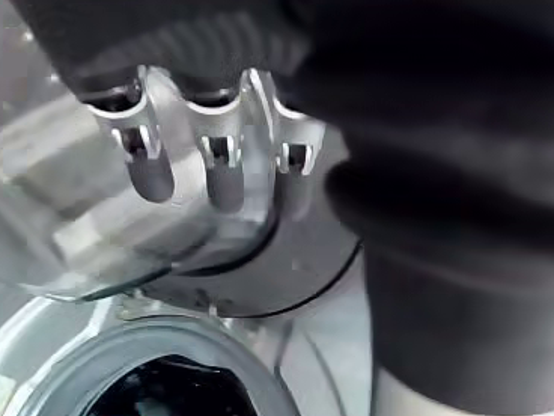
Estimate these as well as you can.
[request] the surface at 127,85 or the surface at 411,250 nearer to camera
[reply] The surface at 411,250.
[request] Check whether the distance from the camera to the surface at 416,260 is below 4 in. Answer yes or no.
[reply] Yes.
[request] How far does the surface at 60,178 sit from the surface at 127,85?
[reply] 4.7 in.
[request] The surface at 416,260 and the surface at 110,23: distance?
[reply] 2.1 in.
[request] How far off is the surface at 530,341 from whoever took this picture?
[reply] 2.2 in.
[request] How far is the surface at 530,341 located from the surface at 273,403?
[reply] 14.7 in.
